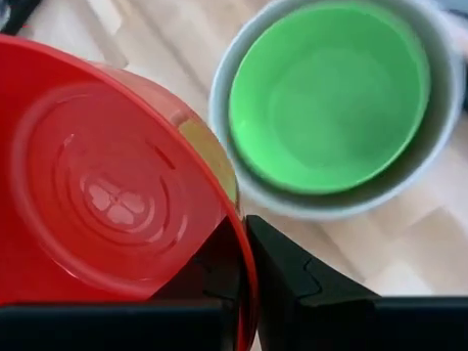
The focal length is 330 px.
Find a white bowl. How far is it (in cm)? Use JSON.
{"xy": [337, 205], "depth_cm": 19.4}
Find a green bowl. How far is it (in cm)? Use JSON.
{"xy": [331, 90], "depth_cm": 25.1}
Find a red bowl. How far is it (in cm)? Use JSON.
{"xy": [60, 204], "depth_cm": 13.6}
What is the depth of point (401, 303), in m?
0.04
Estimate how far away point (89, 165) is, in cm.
12.8
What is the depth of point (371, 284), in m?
0.24
